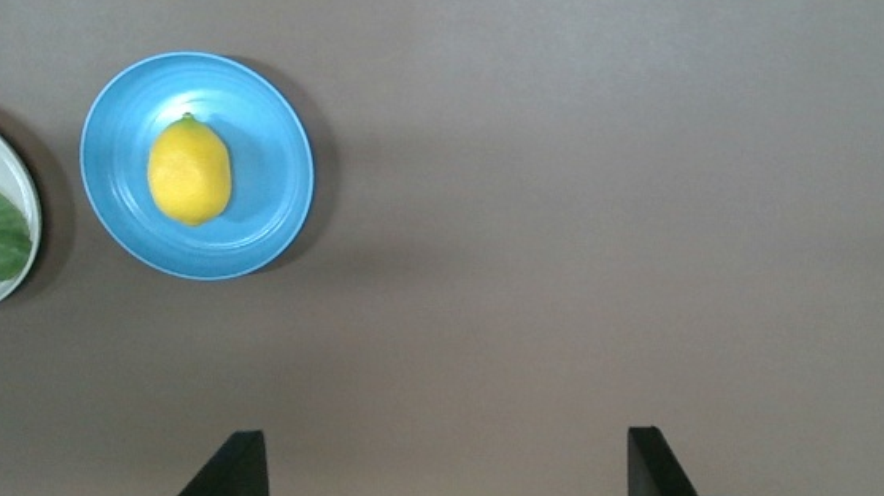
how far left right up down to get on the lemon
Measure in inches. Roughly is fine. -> Move 9 inches left and 2 inches up.
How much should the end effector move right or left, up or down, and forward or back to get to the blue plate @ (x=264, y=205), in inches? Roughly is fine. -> To get to the blue plate: 7 inches left, 1 inch up and 15 inches forward.
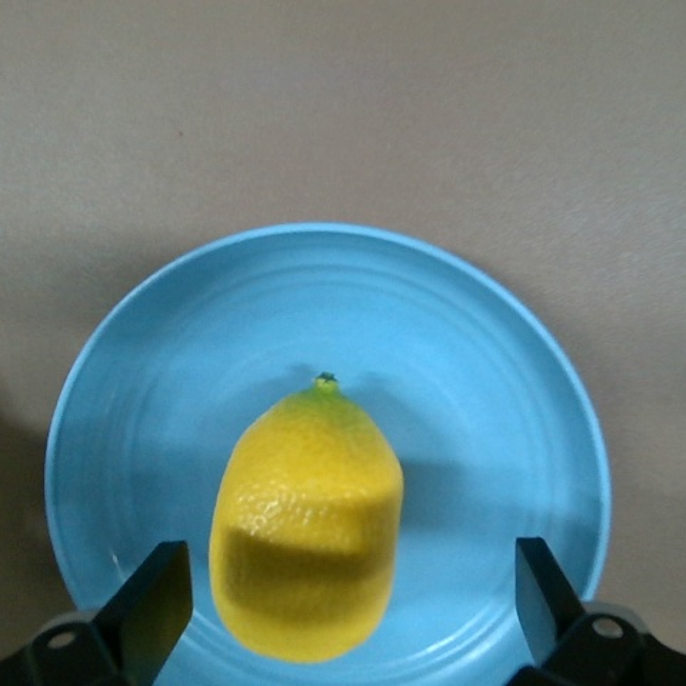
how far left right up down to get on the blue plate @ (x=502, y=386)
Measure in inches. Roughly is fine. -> Move 2 inches right and 2 inches up.
